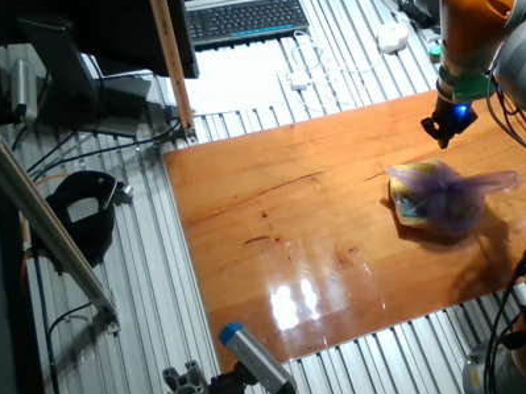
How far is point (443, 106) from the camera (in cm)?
121.6
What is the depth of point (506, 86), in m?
0.924
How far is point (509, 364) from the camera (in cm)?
99.9
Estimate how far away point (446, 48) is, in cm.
109.7
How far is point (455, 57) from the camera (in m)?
1.090
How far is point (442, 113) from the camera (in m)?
1.242
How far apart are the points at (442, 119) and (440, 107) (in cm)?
3.6
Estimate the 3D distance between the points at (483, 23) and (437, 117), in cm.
27.9
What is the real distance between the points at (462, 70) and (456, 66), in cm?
1.3
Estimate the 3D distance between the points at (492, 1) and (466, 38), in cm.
8.0
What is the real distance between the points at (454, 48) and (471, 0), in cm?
11.2
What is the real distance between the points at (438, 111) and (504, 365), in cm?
52.6
